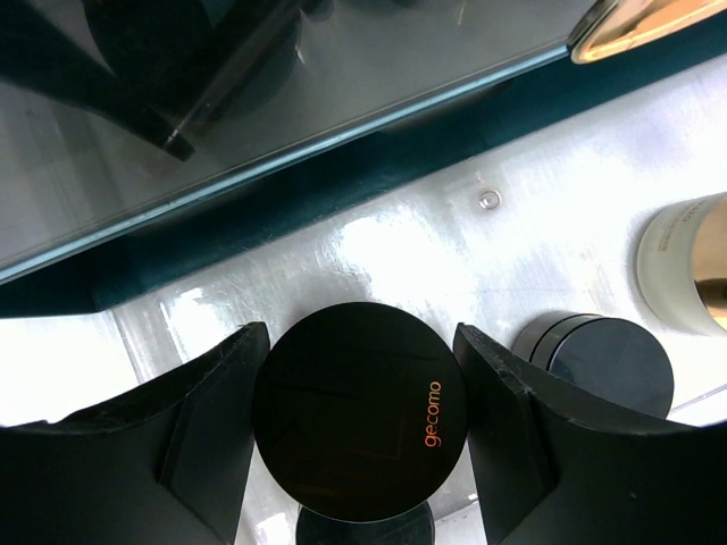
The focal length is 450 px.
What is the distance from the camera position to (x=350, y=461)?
0.333ft

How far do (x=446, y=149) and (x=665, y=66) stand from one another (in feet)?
0.340

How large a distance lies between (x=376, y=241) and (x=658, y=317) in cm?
12.1

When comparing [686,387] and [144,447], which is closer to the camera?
[144,447]

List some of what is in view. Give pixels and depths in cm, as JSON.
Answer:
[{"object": "smaller black jar", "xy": [596, 363], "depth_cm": 14.7}, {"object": "round black jar", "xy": [361, 414], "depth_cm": 10.4}, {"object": "cream cylinder", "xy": [676, 278], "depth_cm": 16.0}]

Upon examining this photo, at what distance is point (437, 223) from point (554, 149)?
0.196ft

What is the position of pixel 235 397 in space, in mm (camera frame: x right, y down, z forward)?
(-31, 32, 112)

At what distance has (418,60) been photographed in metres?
0.094

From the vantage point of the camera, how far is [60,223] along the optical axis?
0.305ft

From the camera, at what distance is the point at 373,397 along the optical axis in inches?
4.15

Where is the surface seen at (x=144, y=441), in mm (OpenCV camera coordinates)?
(-32, 26, 67)

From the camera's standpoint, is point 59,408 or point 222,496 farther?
point 59,408

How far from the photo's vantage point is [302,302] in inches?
7.13

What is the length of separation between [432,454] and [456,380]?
0.058ft

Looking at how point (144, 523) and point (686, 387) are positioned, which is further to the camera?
point (686, 387)

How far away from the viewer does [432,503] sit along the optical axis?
6.97 inches

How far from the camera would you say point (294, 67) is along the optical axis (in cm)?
8.6

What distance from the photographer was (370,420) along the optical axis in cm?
10.4
